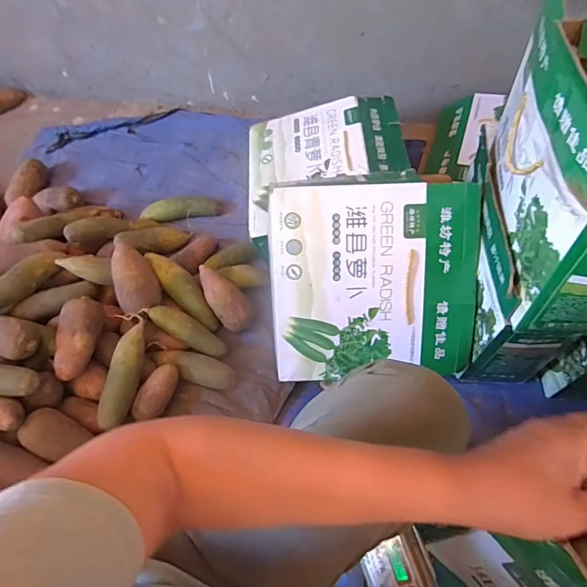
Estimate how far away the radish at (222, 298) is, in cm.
95.3
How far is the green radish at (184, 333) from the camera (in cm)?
90.8
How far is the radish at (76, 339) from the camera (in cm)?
84.0
